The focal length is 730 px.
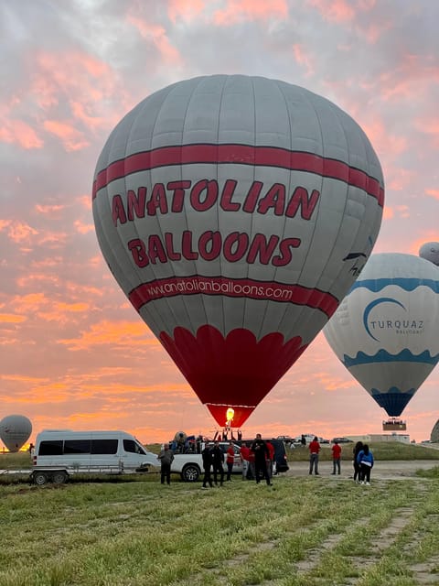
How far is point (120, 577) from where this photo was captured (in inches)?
374

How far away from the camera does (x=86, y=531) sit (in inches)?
558

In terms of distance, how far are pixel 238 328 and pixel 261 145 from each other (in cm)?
805

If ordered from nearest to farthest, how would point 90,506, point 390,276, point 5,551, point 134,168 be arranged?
1. point 5,551
2. point 90,506
3. point 134,168
4. point 390,276

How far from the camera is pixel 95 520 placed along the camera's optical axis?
16078 millimetres

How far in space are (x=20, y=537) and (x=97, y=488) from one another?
10.7 meters

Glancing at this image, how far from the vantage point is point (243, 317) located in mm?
32250

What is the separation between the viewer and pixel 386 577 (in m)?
9.53

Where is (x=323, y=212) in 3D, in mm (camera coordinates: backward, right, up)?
(-32469, 4595, 3542)

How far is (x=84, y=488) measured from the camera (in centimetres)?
2439

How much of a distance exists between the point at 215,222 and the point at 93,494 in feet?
44.2

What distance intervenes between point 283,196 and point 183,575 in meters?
23.4

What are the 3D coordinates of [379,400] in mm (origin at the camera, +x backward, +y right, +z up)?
(-67375, 14660, -9871)

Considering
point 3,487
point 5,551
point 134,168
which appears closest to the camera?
point 5,551

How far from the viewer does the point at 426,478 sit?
29.7 metres

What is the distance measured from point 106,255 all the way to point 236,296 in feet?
26.0

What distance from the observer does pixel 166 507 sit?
719 inches

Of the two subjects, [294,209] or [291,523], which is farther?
[294,209]

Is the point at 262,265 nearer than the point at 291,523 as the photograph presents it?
No

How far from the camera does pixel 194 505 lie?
1856 centimetres

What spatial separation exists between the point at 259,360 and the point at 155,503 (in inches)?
563

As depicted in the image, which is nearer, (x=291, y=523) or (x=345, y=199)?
(x=291, y=523)

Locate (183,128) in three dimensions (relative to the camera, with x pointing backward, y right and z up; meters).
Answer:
(-32.53, -1.60, 7.28)
